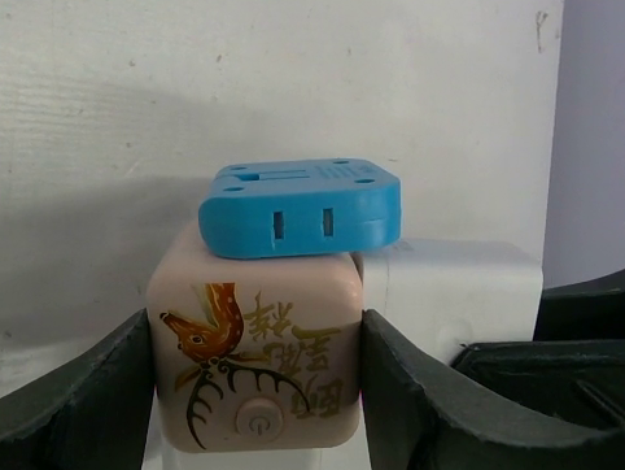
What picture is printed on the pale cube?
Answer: A deer with large antlers
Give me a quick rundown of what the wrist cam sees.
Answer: Black gripper fingers are on either side of a pale, rounded cube with a deer design and a power button, and a blue plastic piece with two slots sits at its far edge. A white boxy object is just to the right, with something black at the right edge. It's all over a scuffed white surface.
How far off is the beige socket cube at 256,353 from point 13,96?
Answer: Approx. 11.4 cm
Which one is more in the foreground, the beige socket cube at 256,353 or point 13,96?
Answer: The beige socket cube at 256,353
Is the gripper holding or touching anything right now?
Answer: The black fingers are closed around the sides of the pale cube with the power button.
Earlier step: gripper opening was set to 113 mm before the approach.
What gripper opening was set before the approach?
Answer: 113 mm
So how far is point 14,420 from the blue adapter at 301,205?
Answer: Approx. 7.7 cm
